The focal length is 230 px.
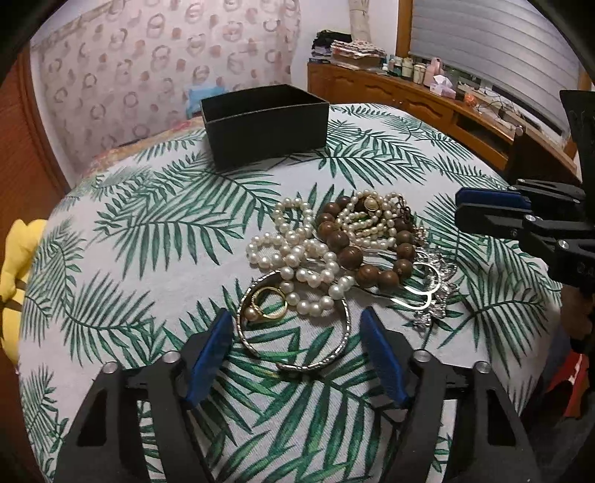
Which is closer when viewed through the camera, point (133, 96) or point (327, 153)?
point (327, 153)

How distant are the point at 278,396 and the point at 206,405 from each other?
0.04 meters

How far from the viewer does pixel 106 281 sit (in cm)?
13.6

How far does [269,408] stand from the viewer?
9.6 centimetres

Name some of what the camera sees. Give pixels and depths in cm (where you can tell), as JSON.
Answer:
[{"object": "silver bangle", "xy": [297, 334]}, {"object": "black box", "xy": [266, 124], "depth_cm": 19.6}]

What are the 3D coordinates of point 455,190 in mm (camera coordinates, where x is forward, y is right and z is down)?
(209, 181, -72)

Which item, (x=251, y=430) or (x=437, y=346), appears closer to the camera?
(x=251, y=430)

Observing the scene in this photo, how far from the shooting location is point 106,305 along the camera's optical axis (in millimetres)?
124

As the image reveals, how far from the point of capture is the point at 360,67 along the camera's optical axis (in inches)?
49.05

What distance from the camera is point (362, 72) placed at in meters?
1.22

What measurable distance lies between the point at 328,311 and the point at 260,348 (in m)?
0.04

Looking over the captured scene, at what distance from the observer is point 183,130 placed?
1.03 m

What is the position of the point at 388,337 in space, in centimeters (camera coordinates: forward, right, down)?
(8.9, 4.0, 3.7)

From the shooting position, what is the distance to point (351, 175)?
21.2 cm

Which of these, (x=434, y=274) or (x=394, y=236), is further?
(x=394, y=236)

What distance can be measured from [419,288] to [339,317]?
6.0 centimetres

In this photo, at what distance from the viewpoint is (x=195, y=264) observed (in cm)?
14.9

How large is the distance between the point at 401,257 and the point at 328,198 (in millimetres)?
83
